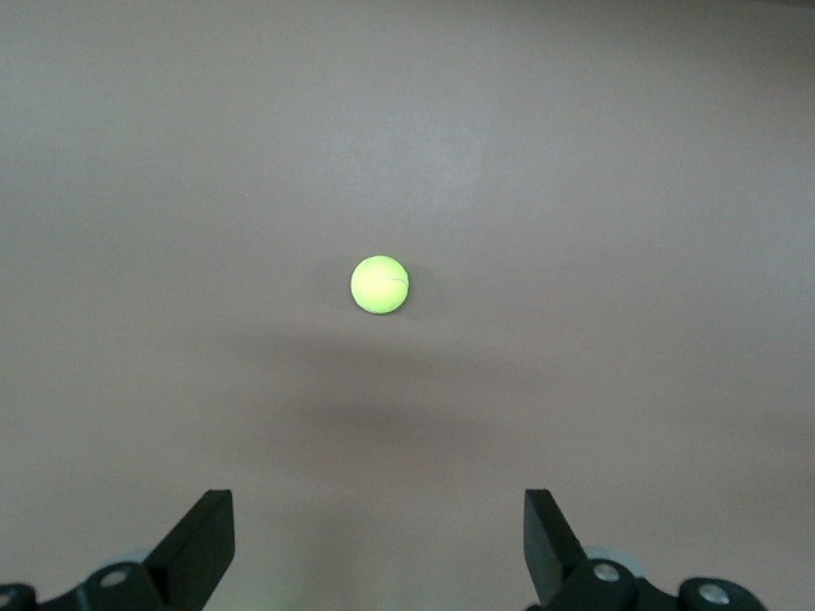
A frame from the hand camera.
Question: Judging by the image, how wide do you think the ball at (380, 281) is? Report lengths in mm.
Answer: Approx. 66 mm.

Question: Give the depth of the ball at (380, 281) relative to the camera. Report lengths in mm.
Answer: Approx. 545 mm.

